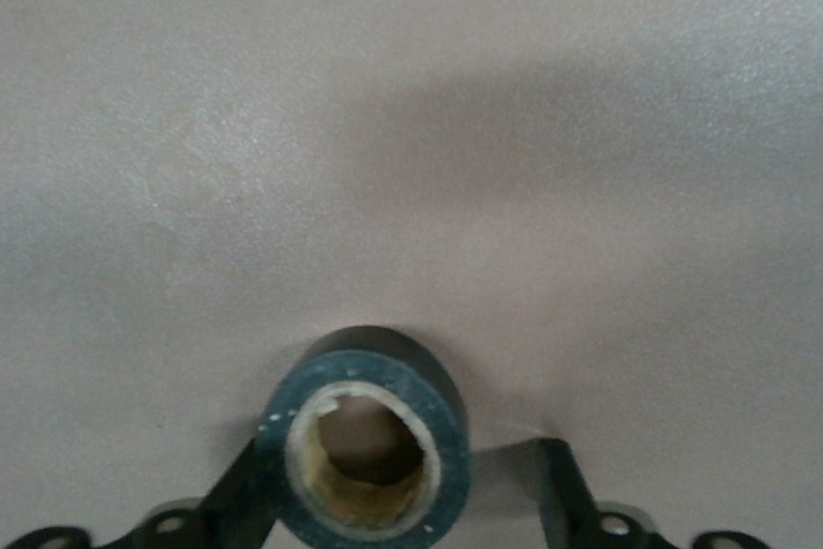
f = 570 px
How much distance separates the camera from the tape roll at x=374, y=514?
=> 0.136 m.
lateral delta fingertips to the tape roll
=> Left 0.007 m.
